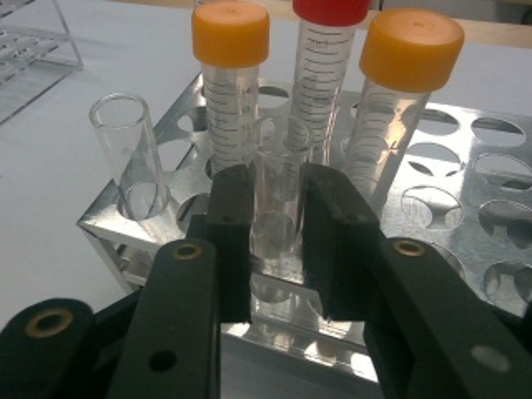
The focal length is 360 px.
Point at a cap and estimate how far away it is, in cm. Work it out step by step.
Location: (413, 44)
Endpoints: (368, 37), (454, 62)
Span in the image = √((454 − 368)² + (62 − 37)²) = 90 px
Physical span ≈ 2.0 cm
Distance from the camera = focal length × physical span ÷ span in the image = 360 × 2.0 ÷ 90 = 8.0 cm
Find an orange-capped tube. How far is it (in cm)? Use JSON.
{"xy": [230, 22], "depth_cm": 9.0}
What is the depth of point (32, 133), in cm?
27.6
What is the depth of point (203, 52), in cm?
9.6
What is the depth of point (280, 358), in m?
0.159
